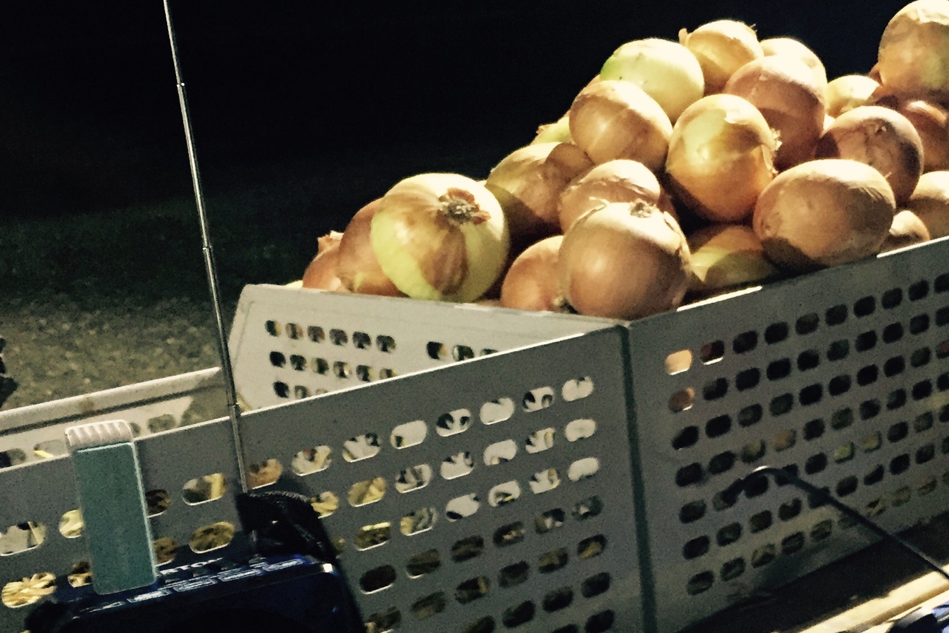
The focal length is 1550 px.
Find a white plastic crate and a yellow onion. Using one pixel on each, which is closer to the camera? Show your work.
White plastic crate: pixel (898, 375), depth ≈ 92.2 cm
Yellow onion: pixel (624, 262), depth ≈ 80.7 cm
Compare the depths: 80.7 < 92.2
Closer to the camera: yellow onion
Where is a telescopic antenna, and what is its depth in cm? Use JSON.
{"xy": [205, 222], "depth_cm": 59.7}
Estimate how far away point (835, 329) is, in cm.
87.3
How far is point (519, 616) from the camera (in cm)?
76.1
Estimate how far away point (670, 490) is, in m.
0.80
